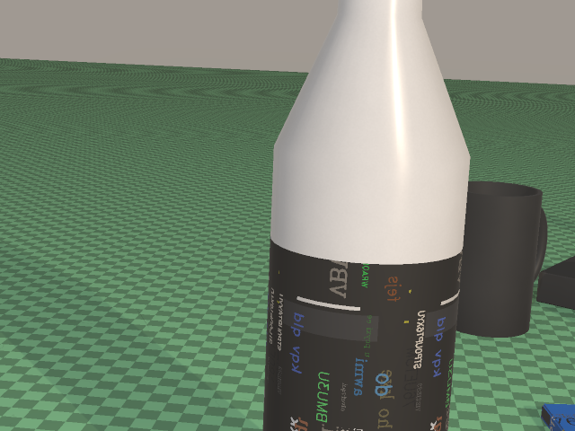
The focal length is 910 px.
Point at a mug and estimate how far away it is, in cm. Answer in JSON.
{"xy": [500, 258], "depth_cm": 70.0}
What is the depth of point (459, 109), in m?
2.874
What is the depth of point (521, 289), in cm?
71.1
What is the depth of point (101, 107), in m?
2.468
